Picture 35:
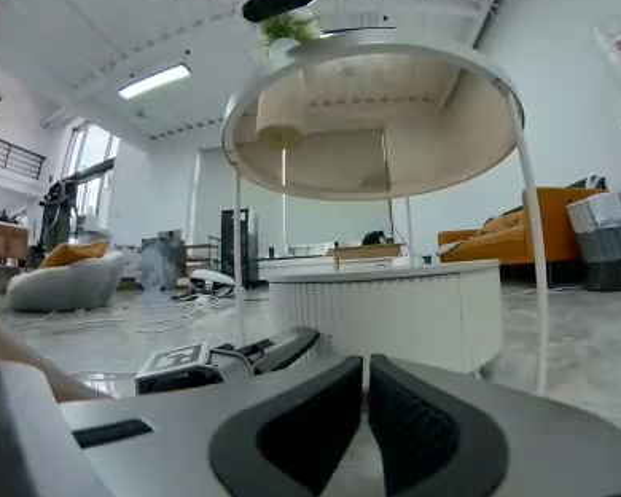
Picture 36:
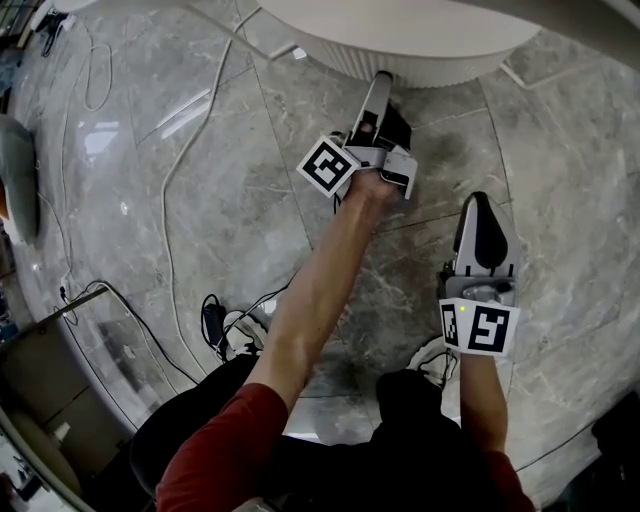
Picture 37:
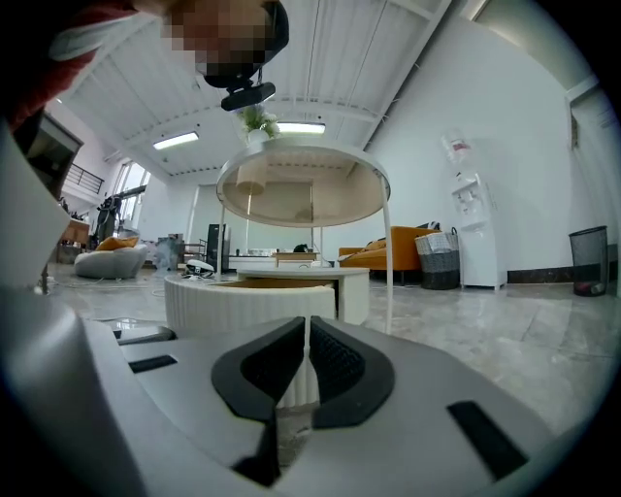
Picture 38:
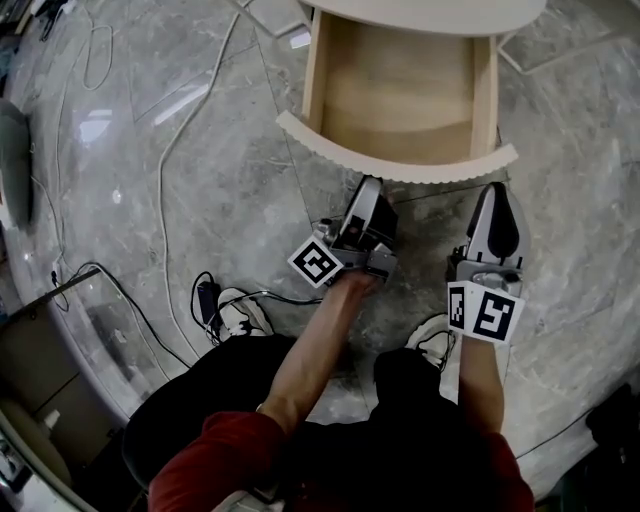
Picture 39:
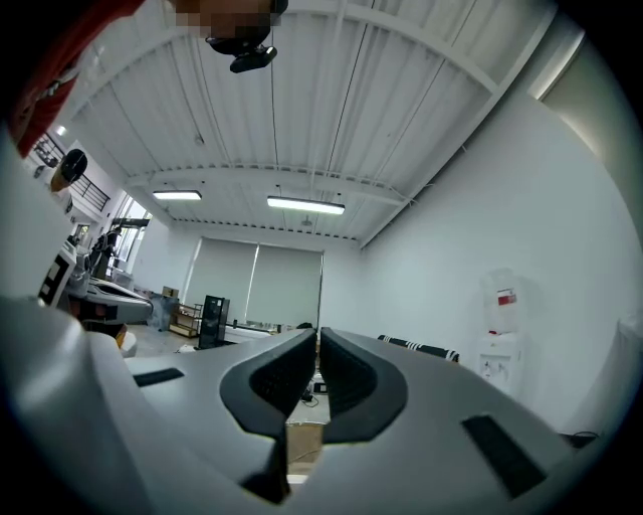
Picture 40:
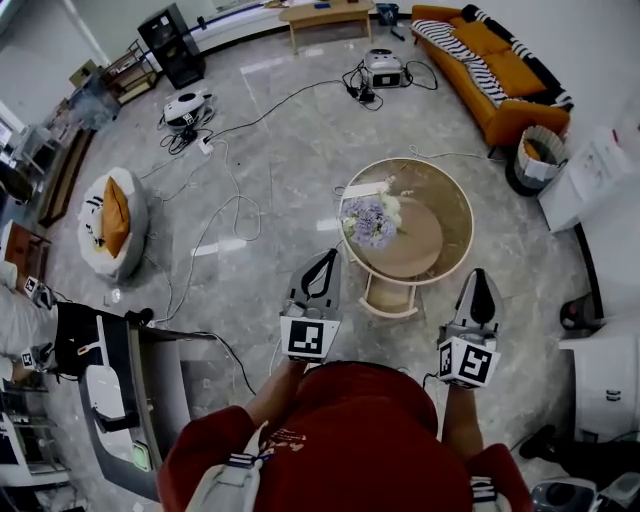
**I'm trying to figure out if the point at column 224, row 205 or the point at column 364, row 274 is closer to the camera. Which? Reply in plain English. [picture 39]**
In the depth comparison of the point at column 224, row 205 and the point at column 364, row 274, the closer one is the point at column 224, row 205.

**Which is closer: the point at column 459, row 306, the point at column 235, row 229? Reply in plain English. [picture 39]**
Depth-wise, of the point at column 459, row 306 and the point at column 235, row 229, the nearer is the point at column 459, row 306.

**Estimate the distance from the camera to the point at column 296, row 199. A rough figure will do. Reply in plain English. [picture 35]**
From where the picture was taken, the point at column 296, row 199 is about 3.8 m away.

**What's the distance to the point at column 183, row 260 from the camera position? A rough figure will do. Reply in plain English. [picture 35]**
The range from the camera to the point at column 183, row 260 is 3.8 m.

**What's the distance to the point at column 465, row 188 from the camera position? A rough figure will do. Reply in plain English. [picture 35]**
The estimated depth of the point at column 465, row 188 from the camera is 2.7 m.

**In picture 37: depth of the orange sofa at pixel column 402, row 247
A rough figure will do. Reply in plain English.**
The z-distance from the camera to the orange sofa at pixel column 402, row 247 is 1.1 m.

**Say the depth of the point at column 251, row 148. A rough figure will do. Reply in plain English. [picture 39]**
The distance from the camera to the point at column 251, row 148 is 1.6 m.

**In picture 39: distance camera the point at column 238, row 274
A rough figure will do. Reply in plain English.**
The picture puts the point at column 238, row 274 at a depth of 3.3 m.

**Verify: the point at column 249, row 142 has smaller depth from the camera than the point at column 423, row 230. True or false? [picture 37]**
true

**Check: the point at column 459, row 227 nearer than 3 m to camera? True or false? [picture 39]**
true

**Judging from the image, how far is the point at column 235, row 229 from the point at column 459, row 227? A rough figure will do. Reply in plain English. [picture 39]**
The 3D distance between the point at column 235, row 229 and the point at column 459, row 227 comes to 4.2 m.

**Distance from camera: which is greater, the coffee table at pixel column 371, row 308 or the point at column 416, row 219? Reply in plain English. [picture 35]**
Measured from the camera, the farther of the coffee table at pixel column 371, row 308 and the point at column 416, row 219 is the point at column 416, row 219.

